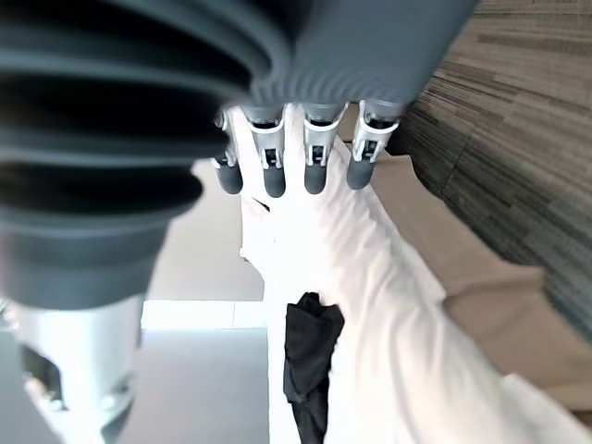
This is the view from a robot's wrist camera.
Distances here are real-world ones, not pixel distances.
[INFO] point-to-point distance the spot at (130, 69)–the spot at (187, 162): 2 centimetres
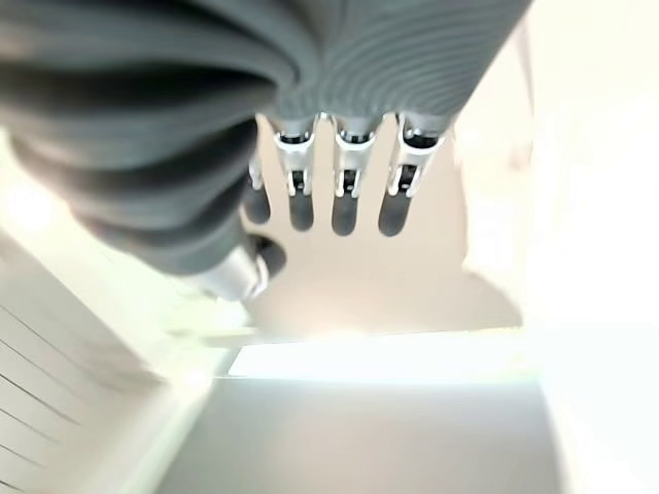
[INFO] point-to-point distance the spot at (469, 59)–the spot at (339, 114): 3 centimetres
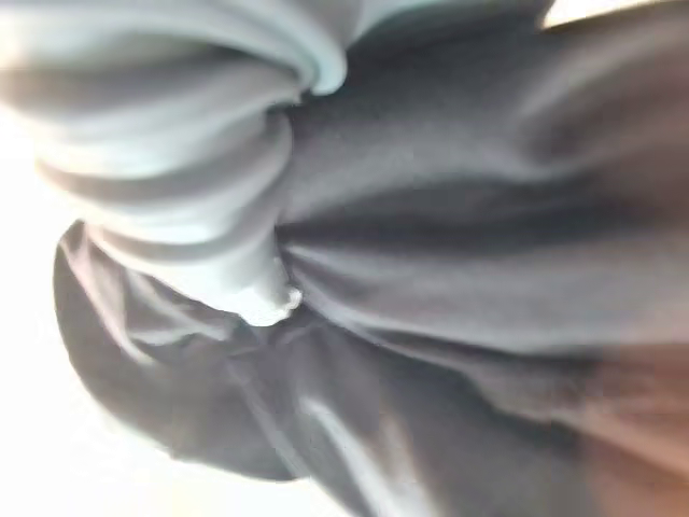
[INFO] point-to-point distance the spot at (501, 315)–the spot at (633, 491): 5 centimetres
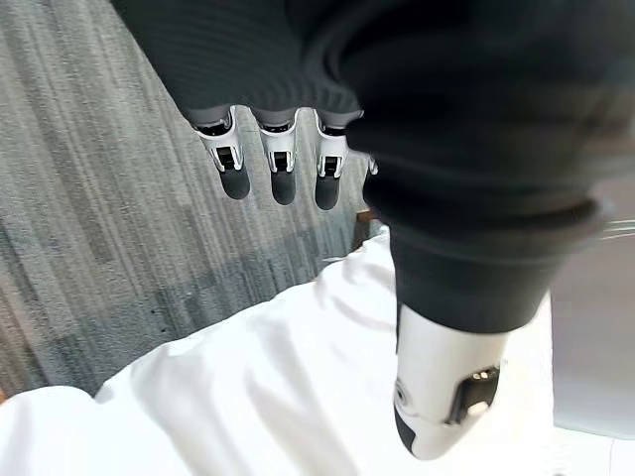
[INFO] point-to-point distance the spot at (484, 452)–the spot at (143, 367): 27 centimetres
